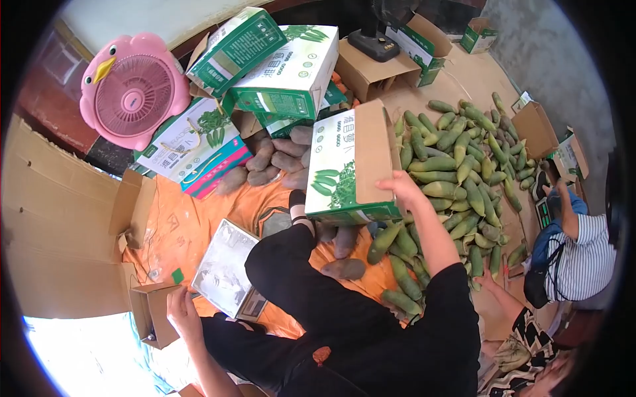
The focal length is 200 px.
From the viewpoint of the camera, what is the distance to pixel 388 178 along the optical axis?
45.3 cm

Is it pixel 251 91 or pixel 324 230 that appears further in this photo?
pixel 324 230

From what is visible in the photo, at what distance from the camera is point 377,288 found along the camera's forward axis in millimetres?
724

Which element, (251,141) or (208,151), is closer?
(208,151)

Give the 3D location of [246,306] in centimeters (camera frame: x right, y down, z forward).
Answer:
(-25.8, 42.6, 67.8)

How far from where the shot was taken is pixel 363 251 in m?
0.768

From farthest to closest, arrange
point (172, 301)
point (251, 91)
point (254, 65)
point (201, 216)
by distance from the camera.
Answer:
point (201, 216)
point (251, 91)
point (254, 65)
point (172, 301)

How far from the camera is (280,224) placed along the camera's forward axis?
0.830 metres

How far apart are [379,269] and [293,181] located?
49.5 cm

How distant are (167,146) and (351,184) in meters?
0.619

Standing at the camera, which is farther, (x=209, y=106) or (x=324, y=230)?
(x=324, y=230)

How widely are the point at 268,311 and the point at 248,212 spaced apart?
1.415ft

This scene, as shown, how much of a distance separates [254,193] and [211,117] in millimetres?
370

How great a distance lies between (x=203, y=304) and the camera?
75.1 centimetres

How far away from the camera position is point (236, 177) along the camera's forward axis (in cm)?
81.6

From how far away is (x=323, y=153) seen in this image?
2.039 feet

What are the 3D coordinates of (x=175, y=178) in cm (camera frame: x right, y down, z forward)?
(-57.5, -7.9, 71.0)

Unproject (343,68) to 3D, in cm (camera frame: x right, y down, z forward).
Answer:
(15.8, -65.6, 87.9)

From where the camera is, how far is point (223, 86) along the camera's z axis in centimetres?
47.4

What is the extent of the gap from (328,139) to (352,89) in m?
0.473

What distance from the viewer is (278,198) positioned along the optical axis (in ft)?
2.753

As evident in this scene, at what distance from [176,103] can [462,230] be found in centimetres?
111.1

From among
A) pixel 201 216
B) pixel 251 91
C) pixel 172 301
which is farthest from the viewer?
pixel 201 216
